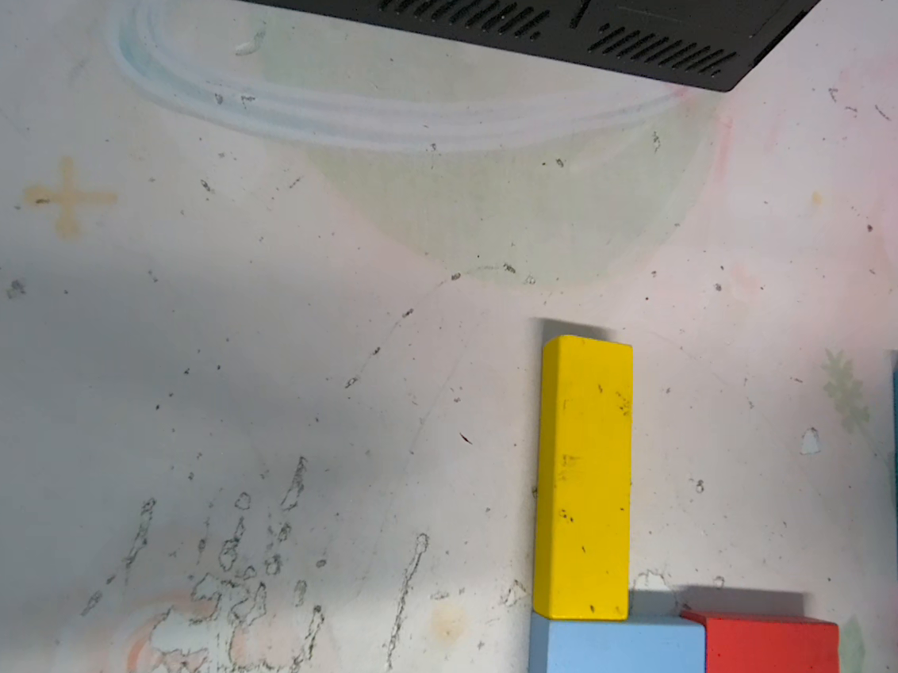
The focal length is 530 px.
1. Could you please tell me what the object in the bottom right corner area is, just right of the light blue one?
It is a red block, partly cut off by the bottom edge of the picture.
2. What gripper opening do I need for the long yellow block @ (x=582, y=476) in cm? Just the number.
3.3
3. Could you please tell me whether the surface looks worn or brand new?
It looks worn.
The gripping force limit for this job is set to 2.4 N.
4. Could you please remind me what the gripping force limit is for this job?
The gripping force limit for this job is 2.4 N.
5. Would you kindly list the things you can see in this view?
I can see a yellow block, a light blue block, a red block, a black slotted object and part of a blue object at the right edge, all over a worn, pale patterned surface.
